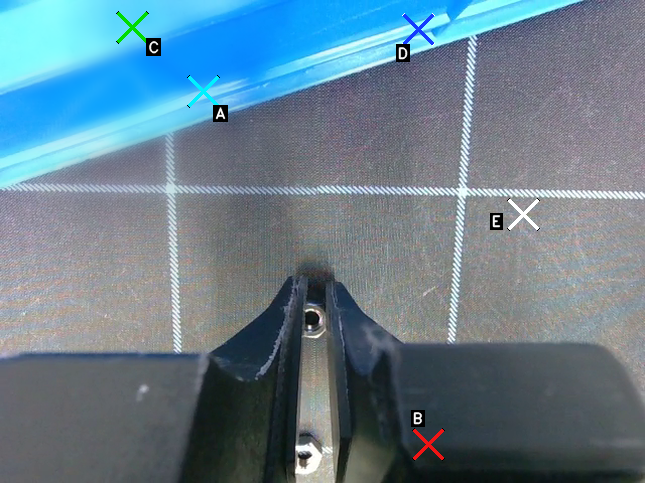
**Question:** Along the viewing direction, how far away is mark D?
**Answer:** It's about 12.2 cm away.

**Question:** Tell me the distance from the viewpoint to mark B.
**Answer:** 3.0 cm from the camera.

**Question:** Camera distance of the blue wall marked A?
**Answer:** 12.0 cm from the camera.

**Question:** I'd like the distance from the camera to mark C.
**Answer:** Estimated at 13.3 cm.

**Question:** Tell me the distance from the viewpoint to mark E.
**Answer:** It's 15.1 cm away.

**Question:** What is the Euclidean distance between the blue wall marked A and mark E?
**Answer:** They're about 12.3 cm apart.

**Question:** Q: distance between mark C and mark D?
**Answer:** About 9.5 cm, straight-line.

